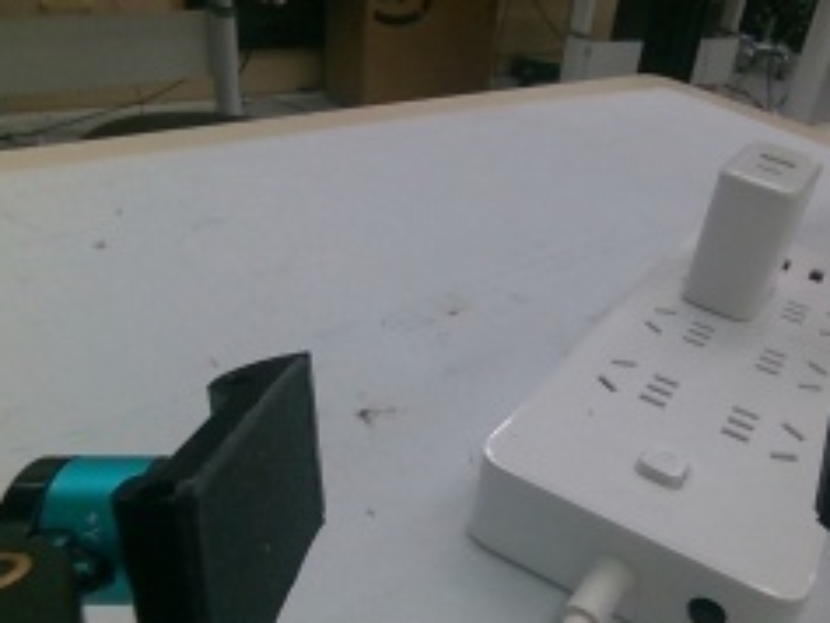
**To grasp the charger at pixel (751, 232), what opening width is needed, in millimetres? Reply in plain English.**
For the charger at pixel (751, 232), the width is 30 mm.

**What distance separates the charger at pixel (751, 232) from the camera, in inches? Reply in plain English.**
From the lens, the charger at pixel (751, 232) is about 10 in away.

